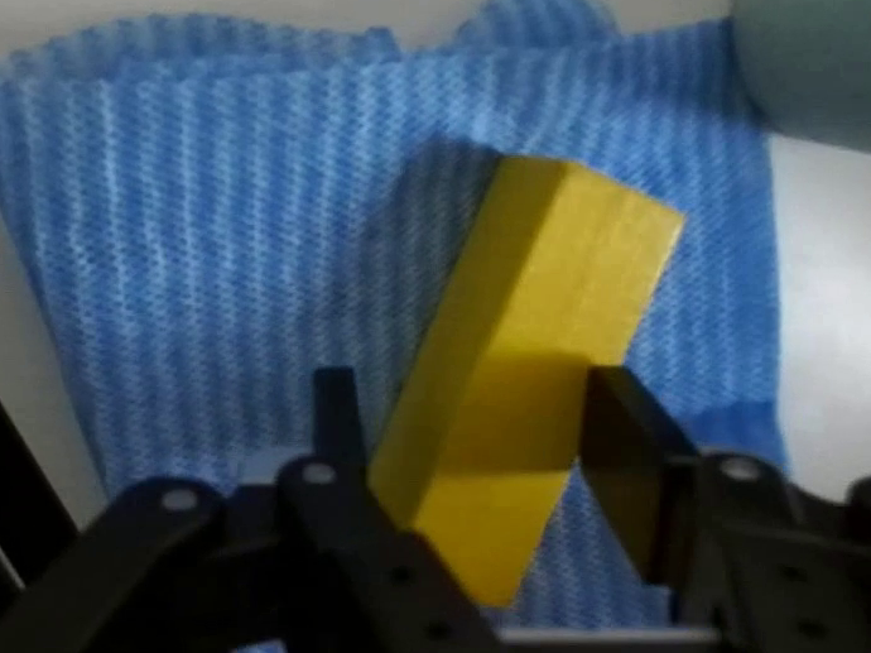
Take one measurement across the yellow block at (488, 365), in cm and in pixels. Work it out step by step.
Real size ≈ 3.3 cm
Opposite edges: (423, 336), (582, 408)
Size in pixels = √((582 − 423)² + (408 − 336)²) = 175 px
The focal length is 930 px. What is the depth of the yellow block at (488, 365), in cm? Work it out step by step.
Distance = focal length × real size ÷ size in pixels = 930 × 3.3 ÷ 175 = 17.5 cm
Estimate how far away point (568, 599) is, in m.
0.203
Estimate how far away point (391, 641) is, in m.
0.086
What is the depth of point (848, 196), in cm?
21.2
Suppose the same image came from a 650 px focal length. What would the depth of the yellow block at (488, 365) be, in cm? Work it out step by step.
Distance = focal length × real size ÷ size in pixels = 650 × 3.3 ÷ 175 = 12.3 cm
